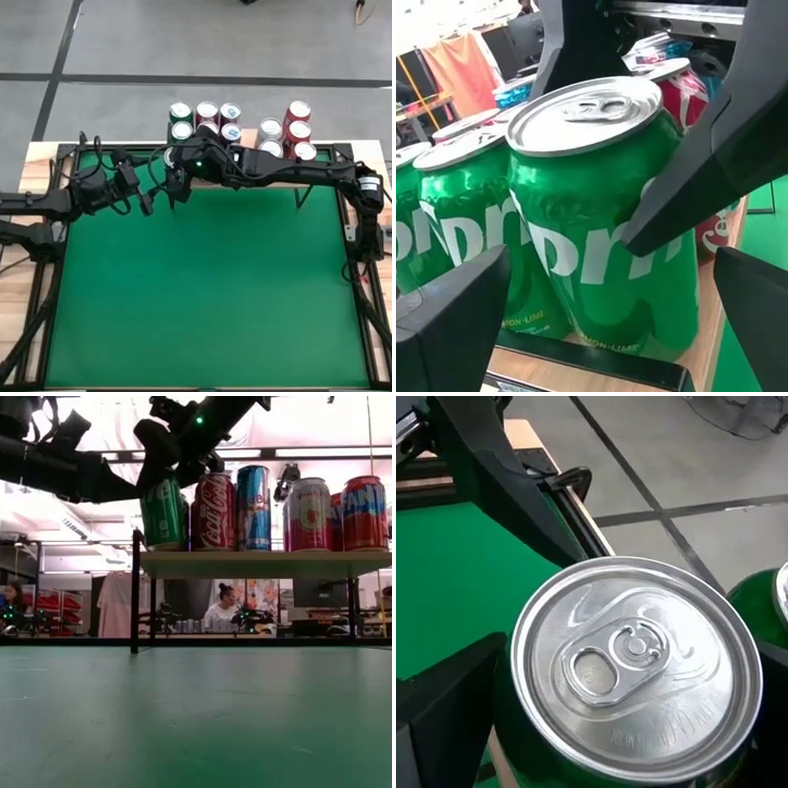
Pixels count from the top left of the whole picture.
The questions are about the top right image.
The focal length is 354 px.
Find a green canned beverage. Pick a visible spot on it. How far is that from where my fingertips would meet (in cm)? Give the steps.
Where the fingertips would meet: at (614, 261), depth ≈ 11.0 cm
Green canned beverage: at (594, 218), depth ≈ 11.6 cm
Forward = object depth - fingertip depth = 11.6 - 11.0 = 0.6 cm
Right of the fingertips ≈ -0.6 cm
Down from the fingertips ≈ -1.3 cm
Distance = √(forward² + right² + down²) = √(0.6² + (-0.6)² + (-1.3)²) = 1.6 cm
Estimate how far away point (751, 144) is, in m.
0.093
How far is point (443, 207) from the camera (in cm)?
15.9
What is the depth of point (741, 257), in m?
0.095
